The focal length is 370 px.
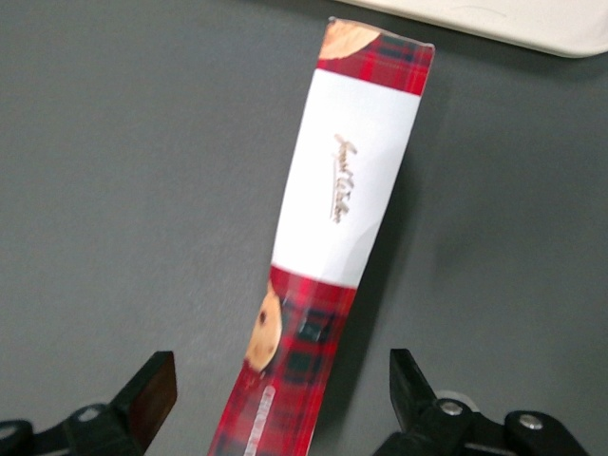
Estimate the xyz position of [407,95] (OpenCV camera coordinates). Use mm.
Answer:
(39, -53, 141)

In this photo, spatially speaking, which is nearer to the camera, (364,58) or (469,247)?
(364,58)

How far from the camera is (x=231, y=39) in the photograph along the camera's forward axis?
0.715 feet

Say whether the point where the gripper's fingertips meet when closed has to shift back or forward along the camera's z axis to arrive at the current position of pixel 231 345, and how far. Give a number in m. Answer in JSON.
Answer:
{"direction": "forward", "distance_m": 0.069}

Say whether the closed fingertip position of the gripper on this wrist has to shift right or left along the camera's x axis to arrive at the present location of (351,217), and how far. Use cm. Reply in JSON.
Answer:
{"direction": "right", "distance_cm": 3.0}

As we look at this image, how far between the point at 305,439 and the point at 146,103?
207 millimetres

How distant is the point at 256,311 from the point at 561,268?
18.3cm

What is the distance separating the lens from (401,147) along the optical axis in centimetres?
14.5

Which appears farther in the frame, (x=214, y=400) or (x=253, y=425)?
(x=214, y=400)

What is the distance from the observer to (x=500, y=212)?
21.3cm

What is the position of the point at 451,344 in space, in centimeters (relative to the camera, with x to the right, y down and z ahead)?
(8.7, 6.7, 22.0)

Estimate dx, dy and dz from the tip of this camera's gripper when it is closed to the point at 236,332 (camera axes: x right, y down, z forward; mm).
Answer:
(-32, 10, 68)

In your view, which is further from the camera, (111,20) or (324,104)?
(111,20)

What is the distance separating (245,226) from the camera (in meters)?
0.23

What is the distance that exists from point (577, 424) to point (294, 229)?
21.3 cm

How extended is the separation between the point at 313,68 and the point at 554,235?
0.560 ft

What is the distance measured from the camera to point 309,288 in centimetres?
15.2

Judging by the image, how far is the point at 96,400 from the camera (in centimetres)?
24.1

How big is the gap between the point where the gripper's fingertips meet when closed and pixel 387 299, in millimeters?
85

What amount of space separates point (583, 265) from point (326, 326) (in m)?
0.16

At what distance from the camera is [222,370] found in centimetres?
23.5

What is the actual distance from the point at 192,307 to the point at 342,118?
15.4 cm

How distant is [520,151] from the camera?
0.689 feet

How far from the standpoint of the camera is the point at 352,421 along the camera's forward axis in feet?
0.76

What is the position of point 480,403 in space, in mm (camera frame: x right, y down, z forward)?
(106, 104, 223)
